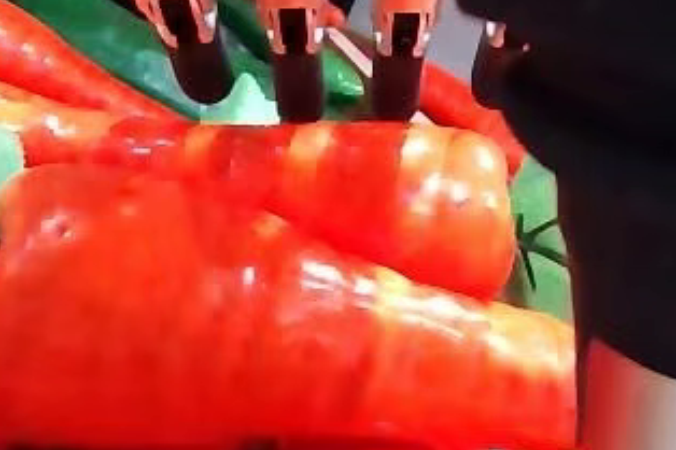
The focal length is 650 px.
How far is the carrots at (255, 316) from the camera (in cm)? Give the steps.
Actual span: about 4.2 cm
Edge pixels: (254, 437), (256, 207)
Span in the image = sqrt((256 - 254)^2 + (437 - 207)^2) = 230 px
Depth = focal length * actual span / span in the image = 650 * 4.2 / 230 = 11.9 cm
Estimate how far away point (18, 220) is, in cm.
10.6
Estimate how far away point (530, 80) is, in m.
0.07
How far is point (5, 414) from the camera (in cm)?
10.5
